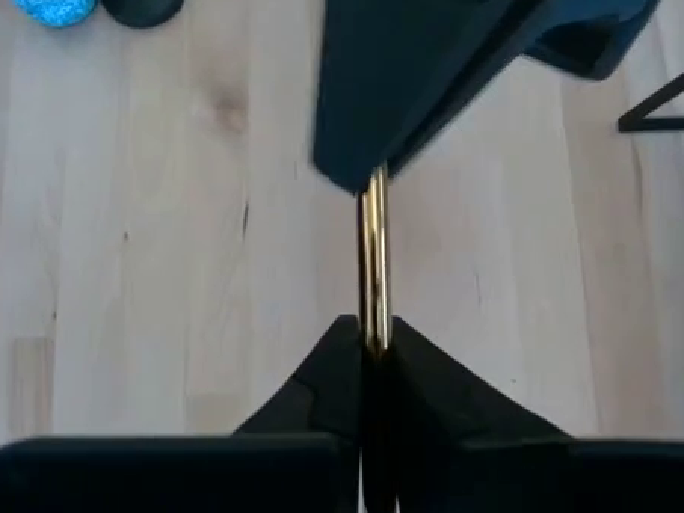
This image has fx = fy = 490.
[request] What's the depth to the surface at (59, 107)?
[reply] approximately 36.4cm
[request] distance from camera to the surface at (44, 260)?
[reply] approximately 34.7cm
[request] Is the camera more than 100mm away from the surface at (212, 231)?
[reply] yep
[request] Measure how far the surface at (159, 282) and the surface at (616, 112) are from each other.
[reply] approximately 35.9cm
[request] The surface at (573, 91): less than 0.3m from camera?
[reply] nope
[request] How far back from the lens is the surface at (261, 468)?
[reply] approximately 3.4cm
